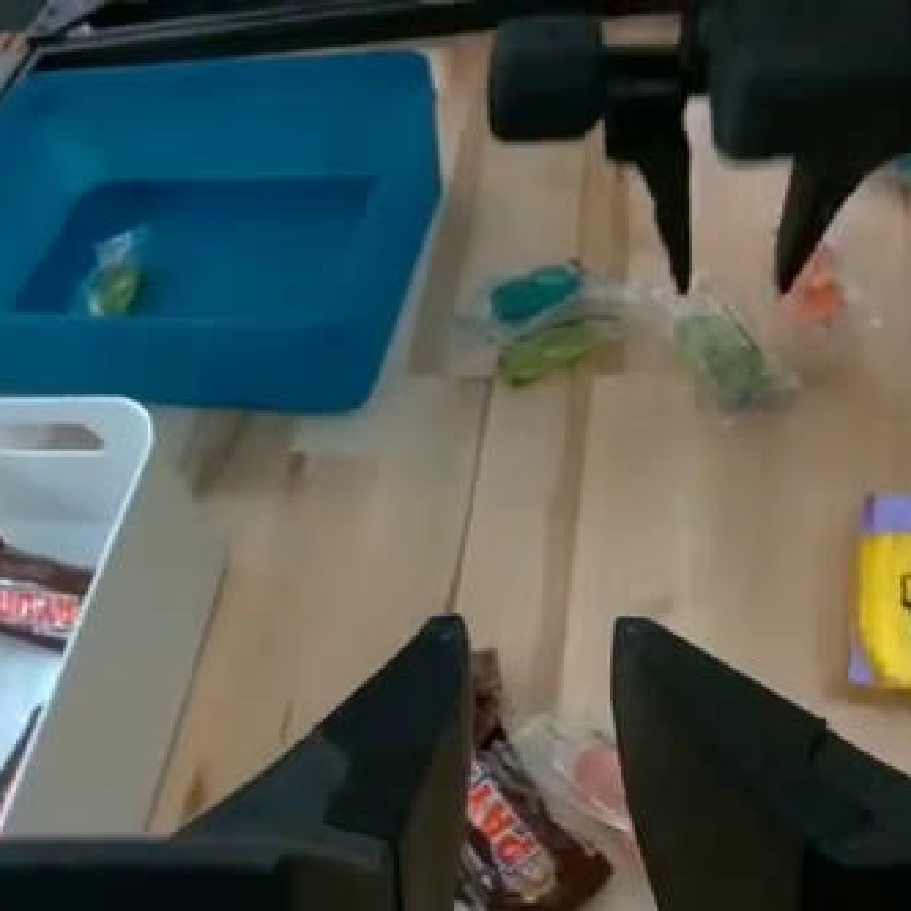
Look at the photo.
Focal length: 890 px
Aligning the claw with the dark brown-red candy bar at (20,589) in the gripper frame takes 186 mm left and 97 mm down.
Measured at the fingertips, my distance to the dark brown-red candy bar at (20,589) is 304 mm.
